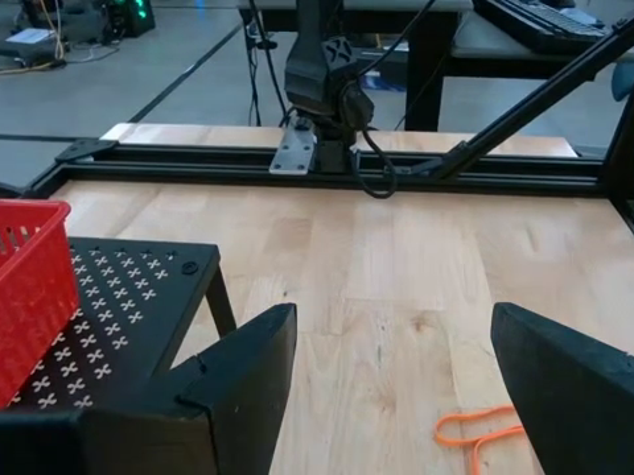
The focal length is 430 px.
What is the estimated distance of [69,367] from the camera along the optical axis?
8.03 inches

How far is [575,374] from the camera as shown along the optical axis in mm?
69

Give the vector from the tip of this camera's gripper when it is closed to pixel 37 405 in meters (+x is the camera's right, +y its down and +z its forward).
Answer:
(-0.137, 0.051, 0.081)

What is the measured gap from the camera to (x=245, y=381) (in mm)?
72

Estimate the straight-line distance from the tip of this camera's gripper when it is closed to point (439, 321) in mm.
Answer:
291

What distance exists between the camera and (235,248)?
475mm

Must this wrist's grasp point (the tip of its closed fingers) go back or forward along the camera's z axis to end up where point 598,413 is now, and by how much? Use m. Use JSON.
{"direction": "back", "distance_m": 0.045}

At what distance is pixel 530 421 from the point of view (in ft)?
0.275

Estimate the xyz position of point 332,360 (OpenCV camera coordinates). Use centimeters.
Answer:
(1.3, 10.3, 35.5)

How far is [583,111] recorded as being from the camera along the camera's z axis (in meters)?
2.356

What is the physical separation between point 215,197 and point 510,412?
411mm

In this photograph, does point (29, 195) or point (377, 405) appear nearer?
point (377, 405)

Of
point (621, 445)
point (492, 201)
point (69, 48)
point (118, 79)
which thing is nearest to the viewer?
point (621, 445)

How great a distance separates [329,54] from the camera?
0.469 meters

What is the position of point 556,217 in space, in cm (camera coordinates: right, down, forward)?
(28.8, -2.5, 48.7)

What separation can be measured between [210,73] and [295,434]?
3533 mm

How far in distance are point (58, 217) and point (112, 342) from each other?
6.3 centimetres

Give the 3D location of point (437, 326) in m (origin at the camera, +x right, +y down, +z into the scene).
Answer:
(0.108, 0.080, 0.373)

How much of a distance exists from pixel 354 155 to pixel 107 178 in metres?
0.333

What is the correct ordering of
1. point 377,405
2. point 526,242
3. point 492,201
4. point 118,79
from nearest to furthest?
1. point 377,405
2. point 526,242
3. point 492,201
4. point 118,79

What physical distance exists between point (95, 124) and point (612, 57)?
2.929 m

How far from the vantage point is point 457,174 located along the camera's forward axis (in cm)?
53.3

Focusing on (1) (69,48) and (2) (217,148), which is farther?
(1) (69,48)

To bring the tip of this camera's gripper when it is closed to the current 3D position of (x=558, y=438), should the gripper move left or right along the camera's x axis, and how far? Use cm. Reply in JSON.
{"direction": "right", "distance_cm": 2.4}

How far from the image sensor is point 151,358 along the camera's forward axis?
0.672ft

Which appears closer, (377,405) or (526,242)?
(377,405)

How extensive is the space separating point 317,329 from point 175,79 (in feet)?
11.169
